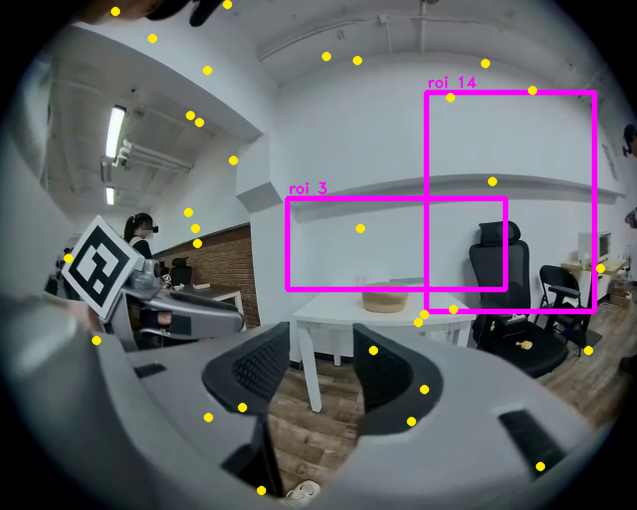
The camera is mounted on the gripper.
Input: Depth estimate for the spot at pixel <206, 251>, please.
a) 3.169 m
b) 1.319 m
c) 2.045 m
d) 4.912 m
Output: c)
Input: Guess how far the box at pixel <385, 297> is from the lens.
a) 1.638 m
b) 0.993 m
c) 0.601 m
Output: c)
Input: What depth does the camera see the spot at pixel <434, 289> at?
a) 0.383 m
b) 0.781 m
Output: b)
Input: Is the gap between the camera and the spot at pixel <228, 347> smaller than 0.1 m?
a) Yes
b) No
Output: a)
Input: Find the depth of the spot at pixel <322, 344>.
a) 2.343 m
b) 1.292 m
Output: b)
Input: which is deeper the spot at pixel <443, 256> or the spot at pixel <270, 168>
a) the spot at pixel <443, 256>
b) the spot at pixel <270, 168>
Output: b)
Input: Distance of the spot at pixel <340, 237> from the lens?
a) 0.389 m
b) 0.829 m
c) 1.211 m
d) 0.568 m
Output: c)
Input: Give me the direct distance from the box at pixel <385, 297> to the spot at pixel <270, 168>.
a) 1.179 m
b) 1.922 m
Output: a)
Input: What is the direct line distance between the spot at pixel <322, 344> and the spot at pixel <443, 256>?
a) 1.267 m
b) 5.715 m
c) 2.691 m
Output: a)
